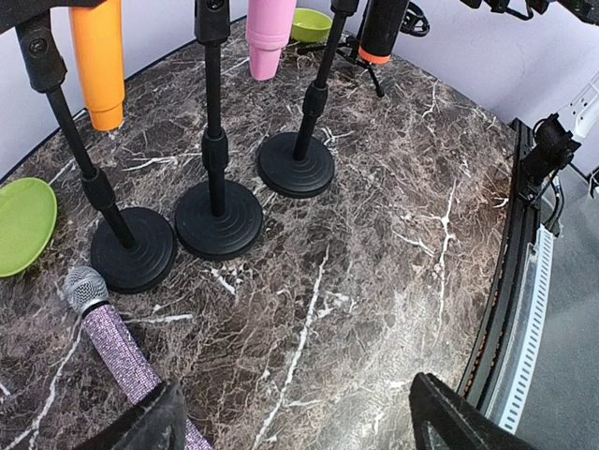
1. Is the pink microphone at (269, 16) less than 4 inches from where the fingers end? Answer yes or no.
No.
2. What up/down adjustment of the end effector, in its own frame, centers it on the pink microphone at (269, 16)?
Up by 5.5 inches.
